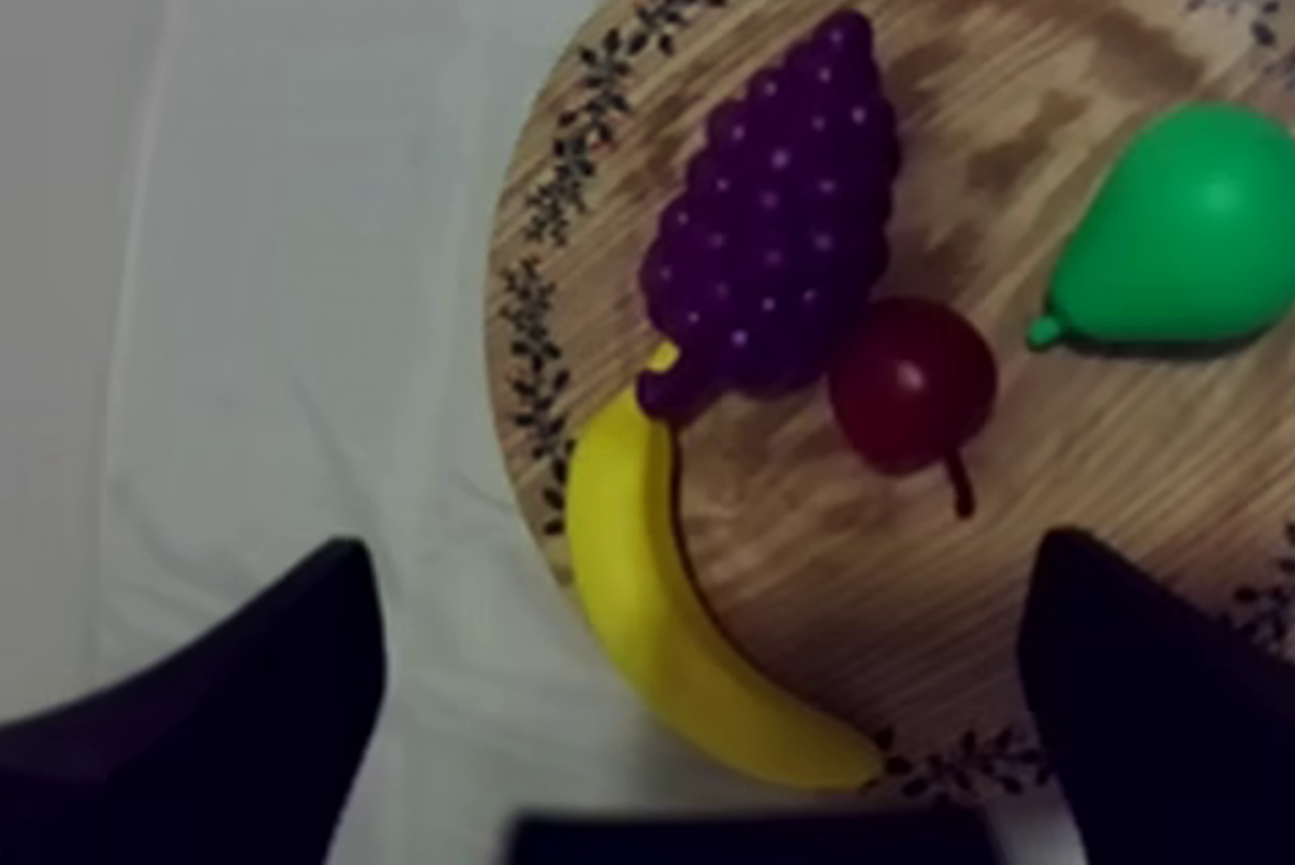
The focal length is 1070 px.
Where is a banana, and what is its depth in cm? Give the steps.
Location: (731, 712)
Opposite edges: (576, 446), (797, 787)
Apparent size = sqrt((797 - 576)**2 + (787 - 446)**2) = 406 px
Actual size ~ 13.2 cm
Distance from the camera = focal length * actual size / apparent size = 1070 * 13.2 / 406 = 34.8 cm
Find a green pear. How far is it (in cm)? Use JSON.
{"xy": [1186, 267], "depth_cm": 25.7}
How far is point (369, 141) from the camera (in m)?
0.432
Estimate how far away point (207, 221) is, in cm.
47.1
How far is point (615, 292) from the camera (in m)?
0.376
